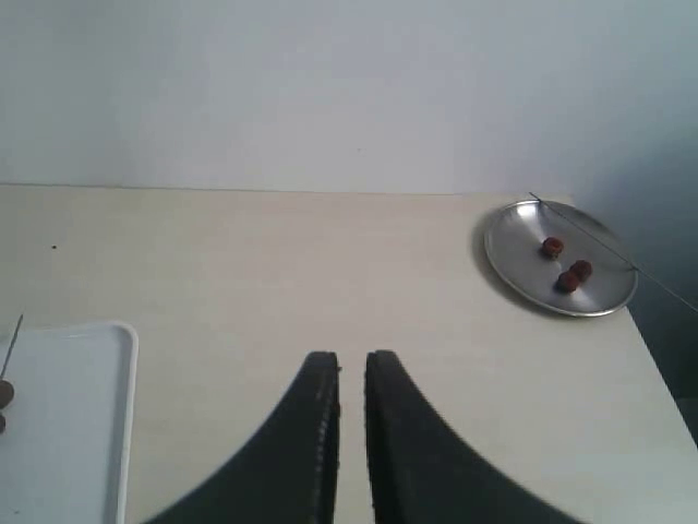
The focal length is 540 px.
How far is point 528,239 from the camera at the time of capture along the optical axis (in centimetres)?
77.1

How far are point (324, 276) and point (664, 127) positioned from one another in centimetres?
50.5

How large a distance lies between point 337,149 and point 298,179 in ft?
0.254

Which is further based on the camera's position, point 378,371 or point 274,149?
point 274,149

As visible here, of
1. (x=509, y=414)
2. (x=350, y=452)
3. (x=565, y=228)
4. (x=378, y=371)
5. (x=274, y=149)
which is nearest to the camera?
(x=378, y=371)

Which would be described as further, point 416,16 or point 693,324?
point 693,324

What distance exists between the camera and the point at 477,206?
79.8 cm

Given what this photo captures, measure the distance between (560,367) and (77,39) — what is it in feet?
2.130

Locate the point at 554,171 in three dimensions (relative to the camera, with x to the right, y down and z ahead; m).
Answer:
(0.303, -0.101, 0.788)

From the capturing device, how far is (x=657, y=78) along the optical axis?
0.675 metres

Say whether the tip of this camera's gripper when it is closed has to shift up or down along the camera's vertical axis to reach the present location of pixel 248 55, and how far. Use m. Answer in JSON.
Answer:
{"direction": "up", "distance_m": 0.243}

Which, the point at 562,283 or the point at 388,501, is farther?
the point at 562,283

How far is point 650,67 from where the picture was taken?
66.1cm

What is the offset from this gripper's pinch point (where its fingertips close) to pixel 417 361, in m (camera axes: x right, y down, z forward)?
(0.078, 0.103, 0.491)

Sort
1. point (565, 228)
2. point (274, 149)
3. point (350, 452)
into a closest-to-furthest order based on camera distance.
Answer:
1. point (350, 452)
2. point (274, 149)
3. point (565, 228)

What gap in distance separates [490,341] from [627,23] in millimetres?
395

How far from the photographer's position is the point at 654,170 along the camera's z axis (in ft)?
2.633

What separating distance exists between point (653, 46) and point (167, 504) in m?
0.717

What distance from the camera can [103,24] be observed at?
0.570 metres

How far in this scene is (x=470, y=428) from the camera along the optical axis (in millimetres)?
566

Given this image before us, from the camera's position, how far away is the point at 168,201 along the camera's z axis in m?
0.736

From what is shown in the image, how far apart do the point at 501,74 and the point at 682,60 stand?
0.221 metres

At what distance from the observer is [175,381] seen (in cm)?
56.4

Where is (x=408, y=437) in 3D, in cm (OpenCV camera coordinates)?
(0.9, 3.0, 8.1)

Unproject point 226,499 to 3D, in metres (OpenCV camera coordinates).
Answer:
(-0.015, 0.031, 0.065)

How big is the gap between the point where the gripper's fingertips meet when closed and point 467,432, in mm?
489

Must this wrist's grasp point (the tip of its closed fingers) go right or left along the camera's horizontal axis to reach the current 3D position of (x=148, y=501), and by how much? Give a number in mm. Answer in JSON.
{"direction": "left", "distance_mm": 179}
